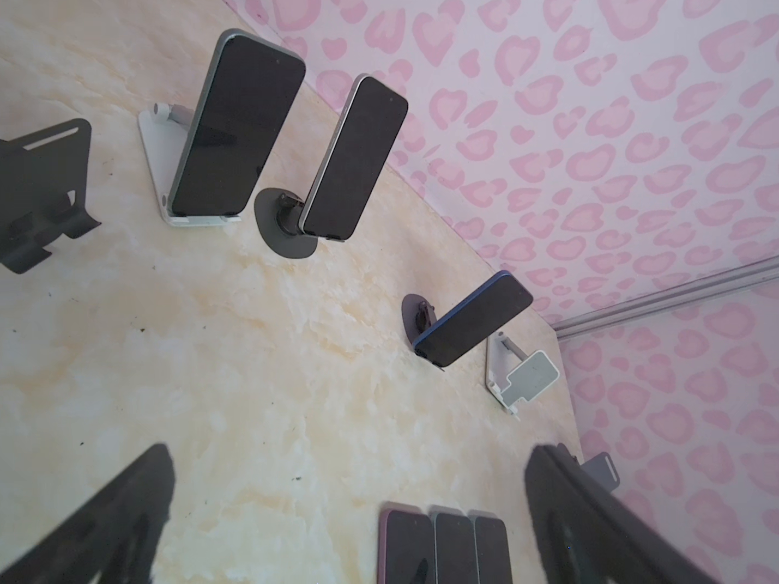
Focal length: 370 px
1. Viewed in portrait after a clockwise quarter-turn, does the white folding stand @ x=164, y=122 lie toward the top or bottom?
Top
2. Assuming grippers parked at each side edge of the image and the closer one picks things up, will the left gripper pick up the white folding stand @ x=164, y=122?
Yes
